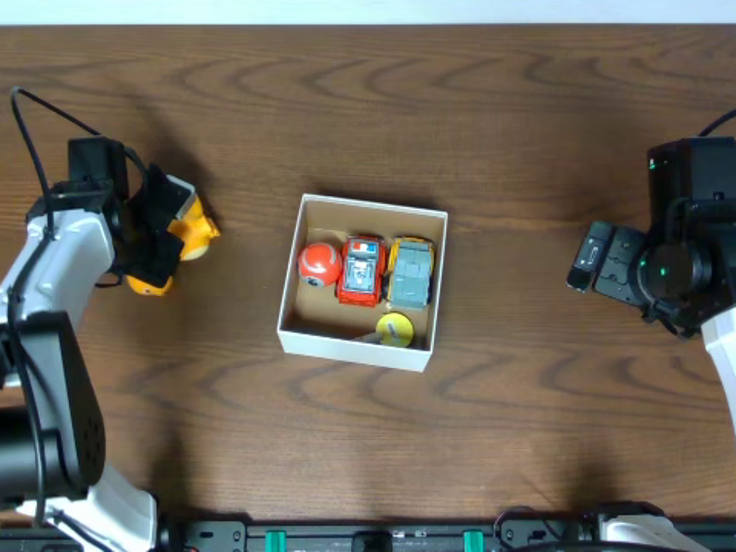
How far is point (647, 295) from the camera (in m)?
0.59
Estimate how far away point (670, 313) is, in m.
0.62
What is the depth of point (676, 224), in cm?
52.6
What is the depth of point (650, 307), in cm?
61.8
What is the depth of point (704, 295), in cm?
46.7
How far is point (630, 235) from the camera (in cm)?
63.3
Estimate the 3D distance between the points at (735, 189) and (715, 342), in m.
0.12
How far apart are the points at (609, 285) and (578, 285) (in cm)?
3.5
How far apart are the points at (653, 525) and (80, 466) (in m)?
0.52
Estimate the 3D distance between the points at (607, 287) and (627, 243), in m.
0.04
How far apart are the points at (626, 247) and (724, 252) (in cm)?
18.7
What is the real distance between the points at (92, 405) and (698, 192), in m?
0.47
